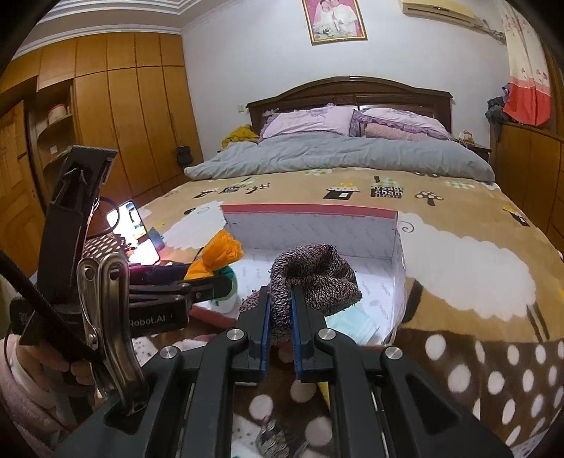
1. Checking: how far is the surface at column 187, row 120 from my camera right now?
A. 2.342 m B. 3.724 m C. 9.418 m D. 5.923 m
A
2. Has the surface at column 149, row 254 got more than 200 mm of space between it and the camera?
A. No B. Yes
B
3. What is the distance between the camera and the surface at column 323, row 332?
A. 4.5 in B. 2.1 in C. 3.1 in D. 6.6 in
C
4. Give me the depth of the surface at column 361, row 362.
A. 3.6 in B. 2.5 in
B
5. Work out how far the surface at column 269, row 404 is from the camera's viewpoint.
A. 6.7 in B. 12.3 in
A
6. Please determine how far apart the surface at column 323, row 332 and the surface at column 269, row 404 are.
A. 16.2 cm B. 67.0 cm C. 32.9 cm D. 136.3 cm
A
